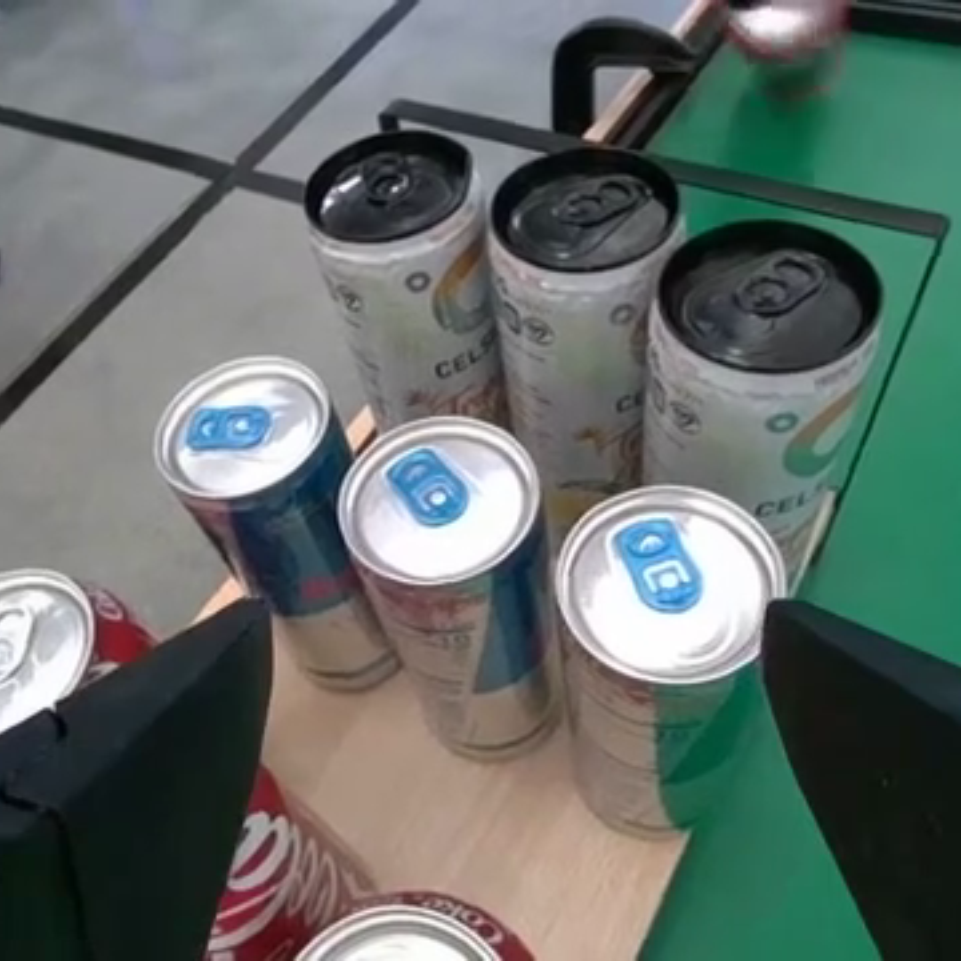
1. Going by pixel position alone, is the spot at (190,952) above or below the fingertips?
below
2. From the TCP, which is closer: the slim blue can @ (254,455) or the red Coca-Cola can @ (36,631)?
slim blue can
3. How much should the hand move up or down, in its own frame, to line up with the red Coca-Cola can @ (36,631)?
5.9 cm down
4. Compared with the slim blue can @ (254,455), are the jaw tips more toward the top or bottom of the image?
bottom
